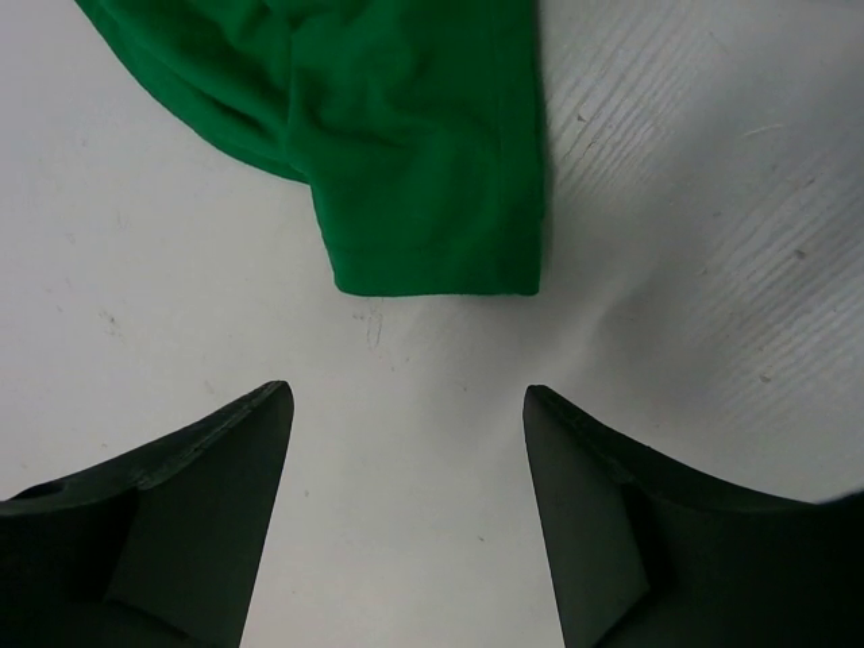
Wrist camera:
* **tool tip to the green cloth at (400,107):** 88 millimetres
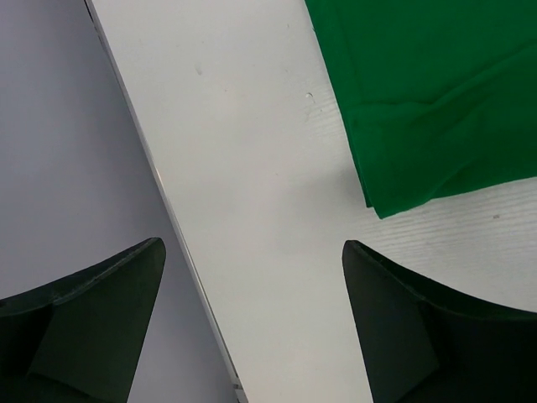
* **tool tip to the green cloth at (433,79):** 163 millimetres
